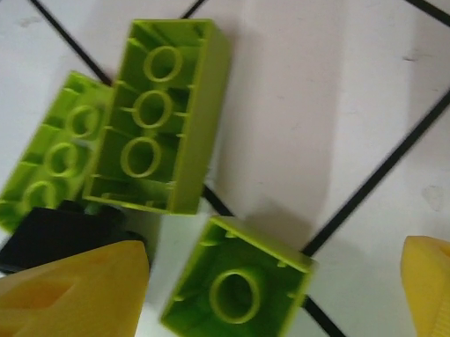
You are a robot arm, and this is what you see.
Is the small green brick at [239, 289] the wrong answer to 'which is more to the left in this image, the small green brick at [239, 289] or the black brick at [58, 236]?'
yes

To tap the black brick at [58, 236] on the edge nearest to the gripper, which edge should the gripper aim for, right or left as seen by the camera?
right

